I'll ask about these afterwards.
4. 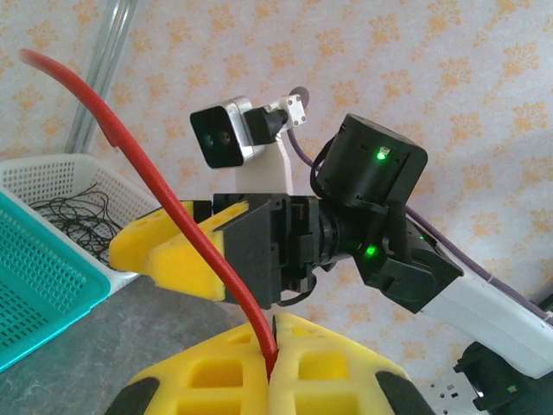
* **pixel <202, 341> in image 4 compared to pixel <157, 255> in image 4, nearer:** Pixel <157, 255> in image 4
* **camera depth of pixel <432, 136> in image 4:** 618 mm
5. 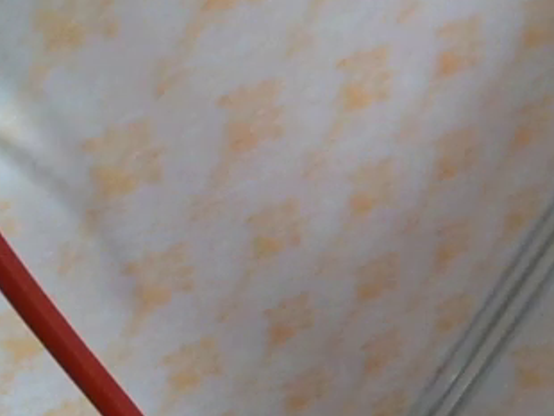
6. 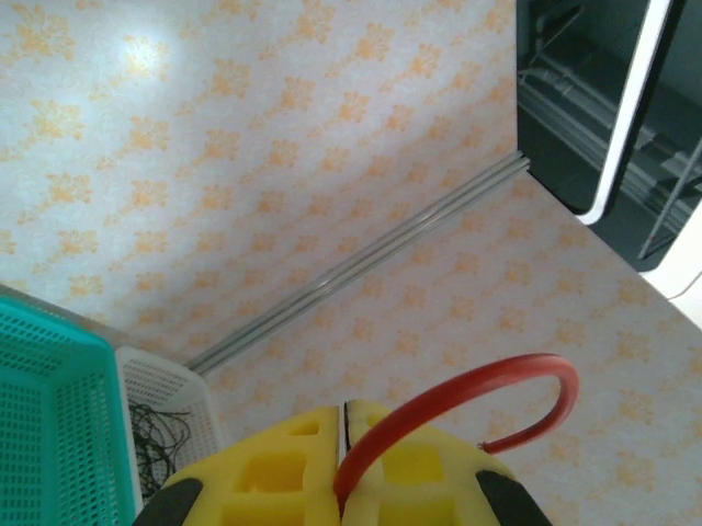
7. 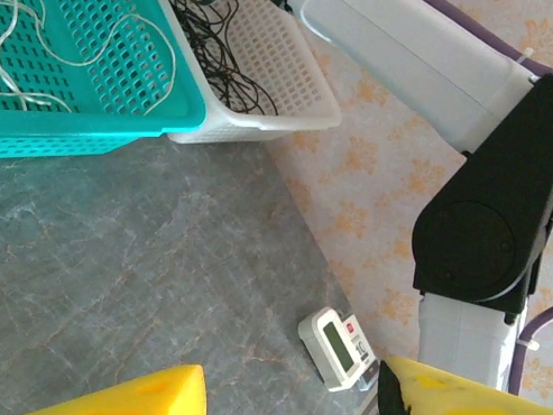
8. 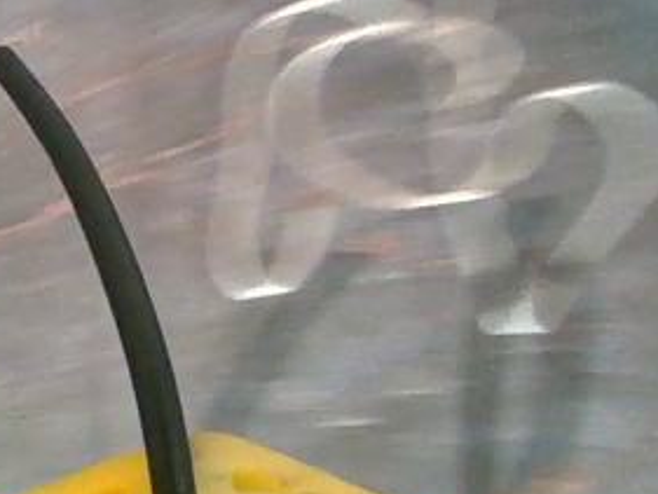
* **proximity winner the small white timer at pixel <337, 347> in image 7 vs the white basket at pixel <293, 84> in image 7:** The small white timer
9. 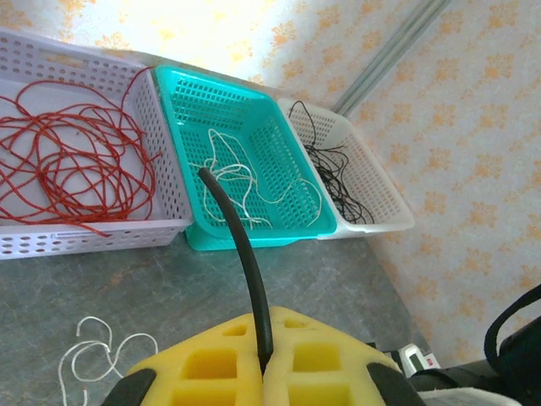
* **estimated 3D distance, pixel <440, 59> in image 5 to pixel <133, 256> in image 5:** 276 mm
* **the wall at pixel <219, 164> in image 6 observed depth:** 608 mm
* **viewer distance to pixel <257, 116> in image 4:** 213 mm
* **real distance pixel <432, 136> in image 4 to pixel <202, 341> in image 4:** 590 mm
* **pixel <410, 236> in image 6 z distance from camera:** 902 mm
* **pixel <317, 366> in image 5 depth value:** 626 mm
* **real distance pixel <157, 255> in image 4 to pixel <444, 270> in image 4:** 235 mm
